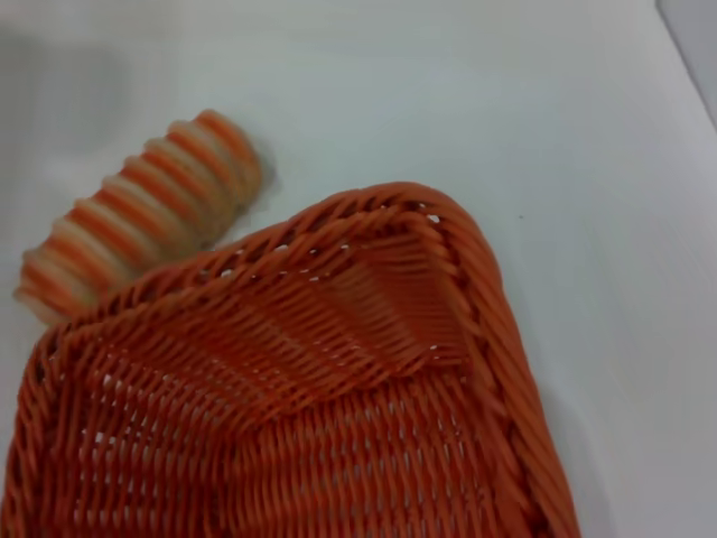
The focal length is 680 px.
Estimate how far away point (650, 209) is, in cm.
39.0
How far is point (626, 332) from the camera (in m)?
0.355
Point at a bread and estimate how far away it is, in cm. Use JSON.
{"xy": [134, 207], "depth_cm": 34.6}
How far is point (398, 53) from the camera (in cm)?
44.3
